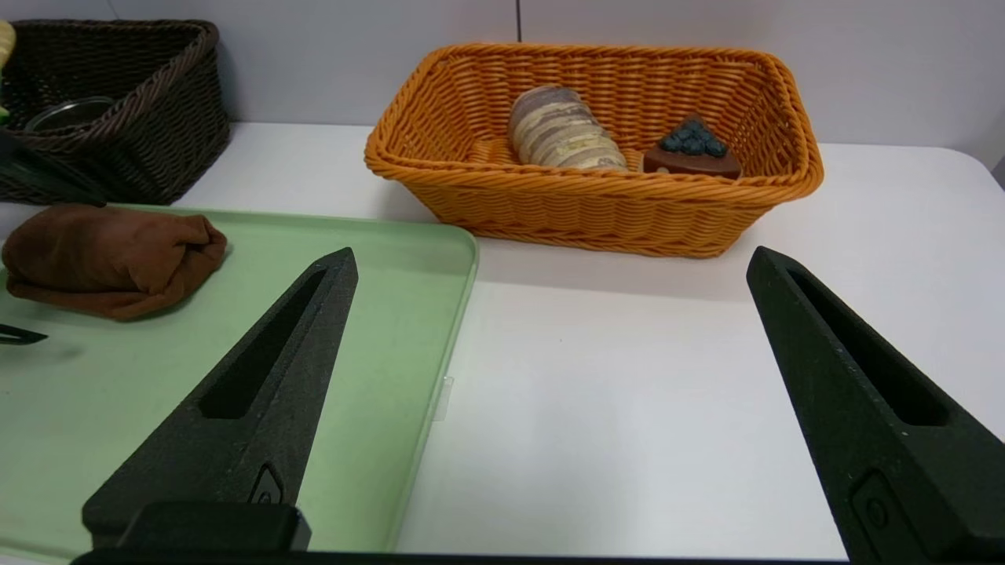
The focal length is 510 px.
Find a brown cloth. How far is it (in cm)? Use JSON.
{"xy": [106, 261], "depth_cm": 35.0}
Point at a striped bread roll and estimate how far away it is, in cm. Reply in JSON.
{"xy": [560, 138], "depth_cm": 39.6}
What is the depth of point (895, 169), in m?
0.443
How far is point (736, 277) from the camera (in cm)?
36.7
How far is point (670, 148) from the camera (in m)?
0.367
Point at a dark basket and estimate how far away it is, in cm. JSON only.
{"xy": [148, 147], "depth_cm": 43.2}
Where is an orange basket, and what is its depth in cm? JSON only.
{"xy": [437, 143], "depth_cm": 43.8}
